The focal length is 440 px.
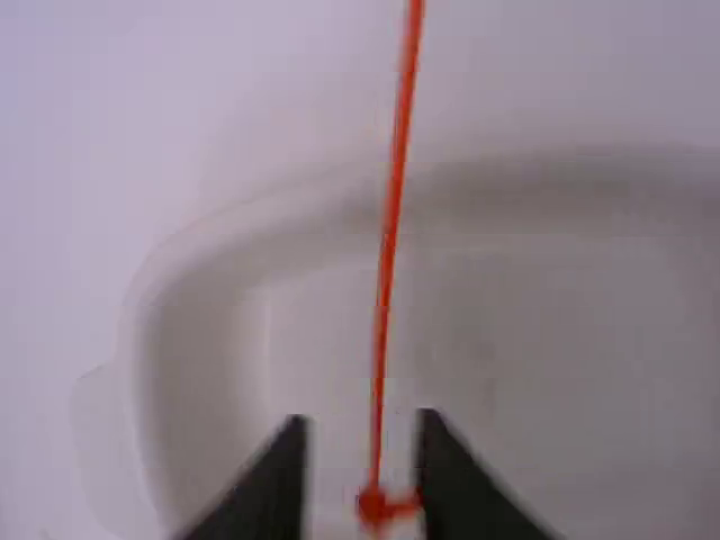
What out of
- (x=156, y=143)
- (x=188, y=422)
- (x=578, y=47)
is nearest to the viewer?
(x=578, y=47)

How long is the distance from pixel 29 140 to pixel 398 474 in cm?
21.5

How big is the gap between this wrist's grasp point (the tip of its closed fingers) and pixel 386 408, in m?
0.07

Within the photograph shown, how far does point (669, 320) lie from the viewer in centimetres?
13.1

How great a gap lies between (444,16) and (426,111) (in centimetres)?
3.1

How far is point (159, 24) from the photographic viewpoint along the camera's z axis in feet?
0.57

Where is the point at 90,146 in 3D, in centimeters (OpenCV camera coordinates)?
(-11.7, -5.5, 18.9)

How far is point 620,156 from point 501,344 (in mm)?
69

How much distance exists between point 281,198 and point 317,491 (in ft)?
0.38

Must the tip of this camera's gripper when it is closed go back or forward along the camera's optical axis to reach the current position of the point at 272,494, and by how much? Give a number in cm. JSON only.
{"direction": "back", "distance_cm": 3.4}

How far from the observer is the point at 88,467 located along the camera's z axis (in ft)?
0.49

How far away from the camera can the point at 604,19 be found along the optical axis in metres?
0.13

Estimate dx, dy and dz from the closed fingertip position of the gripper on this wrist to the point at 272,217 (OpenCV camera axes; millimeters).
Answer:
(-27, -52, 37)

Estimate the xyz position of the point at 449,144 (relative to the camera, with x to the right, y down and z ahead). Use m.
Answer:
(0.030, -0.044, 0.150)

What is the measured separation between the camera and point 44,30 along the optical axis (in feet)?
0.62

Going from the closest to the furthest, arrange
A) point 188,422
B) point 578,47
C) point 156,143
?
point 578,47, point 188,422, point 156,143

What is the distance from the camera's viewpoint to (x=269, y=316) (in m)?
0.17

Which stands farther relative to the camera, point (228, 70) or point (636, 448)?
point (228, 70)

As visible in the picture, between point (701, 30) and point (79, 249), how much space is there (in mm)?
242

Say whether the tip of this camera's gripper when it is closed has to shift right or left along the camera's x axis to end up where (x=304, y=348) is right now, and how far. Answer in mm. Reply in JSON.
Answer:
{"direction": "left", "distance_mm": 22}

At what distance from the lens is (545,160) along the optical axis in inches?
5.10

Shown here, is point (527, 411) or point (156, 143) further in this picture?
point (156, 143)

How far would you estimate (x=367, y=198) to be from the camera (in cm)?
12.9

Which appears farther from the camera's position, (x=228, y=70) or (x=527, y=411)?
(x=228, y=70)

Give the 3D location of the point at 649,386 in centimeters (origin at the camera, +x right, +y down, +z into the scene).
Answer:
(9.0, 3.5, 13.6)

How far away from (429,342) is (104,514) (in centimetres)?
12.7

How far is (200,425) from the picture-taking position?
0.16 m
